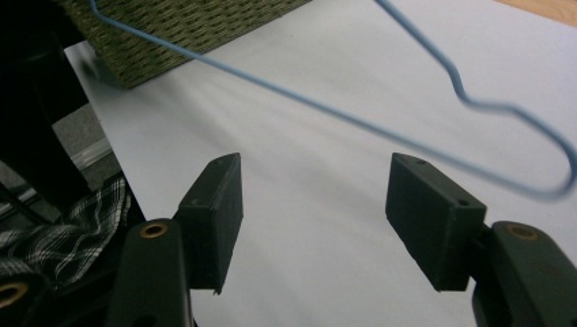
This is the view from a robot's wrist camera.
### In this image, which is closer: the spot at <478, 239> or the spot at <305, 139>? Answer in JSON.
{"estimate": "spot at <478, 239>"}

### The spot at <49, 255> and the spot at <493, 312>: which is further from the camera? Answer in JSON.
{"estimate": "spot at <49, 255>"}

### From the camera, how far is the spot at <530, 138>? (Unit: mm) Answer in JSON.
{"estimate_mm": 268}

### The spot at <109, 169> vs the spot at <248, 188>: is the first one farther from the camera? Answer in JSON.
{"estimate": true}

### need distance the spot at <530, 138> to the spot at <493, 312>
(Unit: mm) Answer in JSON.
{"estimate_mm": 274}

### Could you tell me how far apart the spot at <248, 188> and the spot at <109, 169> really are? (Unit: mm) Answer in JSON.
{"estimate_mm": 1087}

